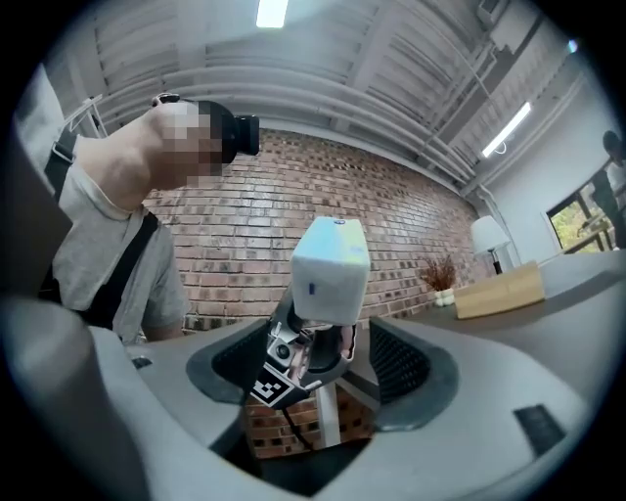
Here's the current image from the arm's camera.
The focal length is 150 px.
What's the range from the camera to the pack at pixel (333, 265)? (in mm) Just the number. 118
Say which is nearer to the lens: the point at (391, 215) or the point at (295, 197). point at (295, 197)
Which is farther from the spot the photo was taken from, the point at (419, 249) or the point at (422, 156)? point at (422, 156)
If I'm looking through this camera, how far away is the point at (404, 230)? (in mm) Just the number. 918
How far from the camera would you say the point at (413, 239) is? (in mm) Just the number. 910
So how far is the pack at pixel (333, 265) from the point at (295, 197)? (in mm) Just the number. 738
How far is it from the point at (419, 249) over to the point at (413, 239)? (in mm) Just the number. 78
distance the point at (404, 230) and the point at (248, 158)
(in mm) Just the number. 1147
